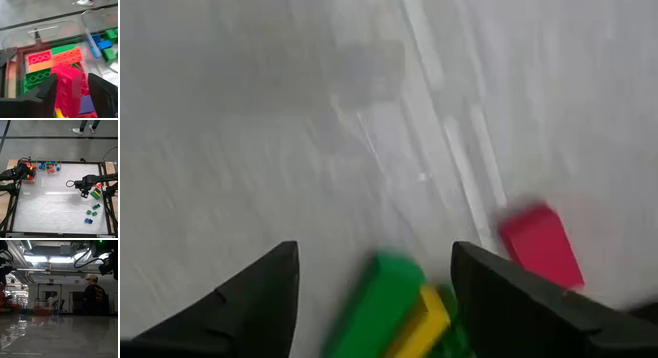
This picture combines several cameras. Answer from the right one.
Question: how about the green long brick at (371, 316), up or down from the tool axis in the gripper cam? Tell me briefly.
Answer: Needs to go down.

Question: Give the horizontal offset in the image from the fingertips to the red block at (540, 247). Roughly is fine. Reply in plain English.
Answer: Roughly 11 cm to the right for the red block at (540, 247).

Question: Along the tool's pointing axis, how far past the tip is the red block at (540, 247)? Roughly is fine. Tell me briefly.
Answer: Looks like 10 cm.

